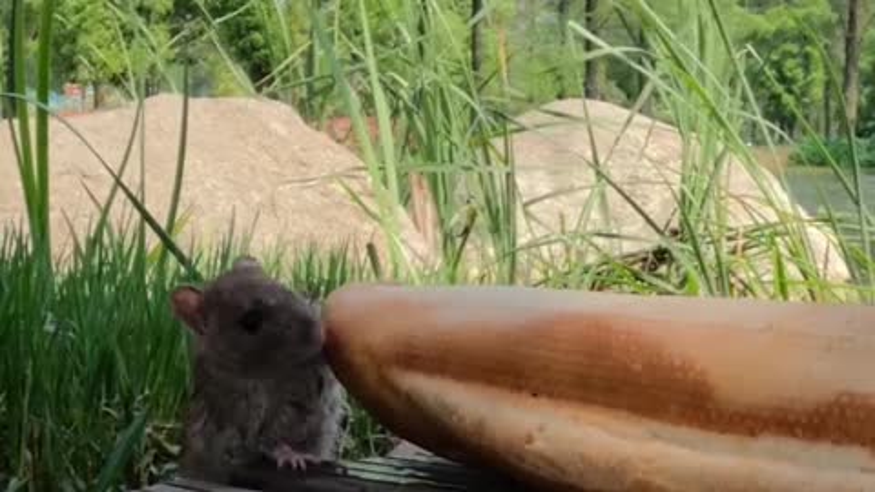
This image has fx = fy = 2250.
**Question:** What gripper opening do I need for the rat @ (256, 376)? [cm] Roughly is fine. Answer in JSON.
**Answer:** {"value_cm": 5}

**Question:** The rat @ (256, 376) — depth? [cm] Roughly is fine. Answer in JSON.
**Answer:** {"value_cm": 90}

